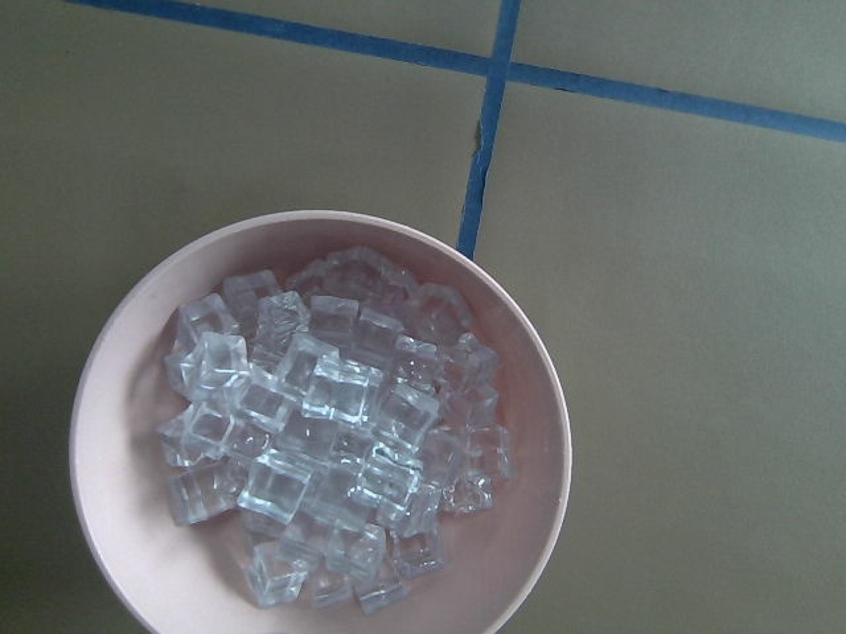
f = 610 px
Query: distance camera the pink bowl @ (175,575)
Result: It's 28 cm away.
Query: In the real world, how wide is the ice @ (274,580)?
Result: Approximately 3 cm.
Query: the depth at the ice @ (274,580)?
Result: Maybe 30 cm.
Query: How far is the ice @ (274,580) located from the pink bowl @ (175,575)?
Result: roughly 5 cm
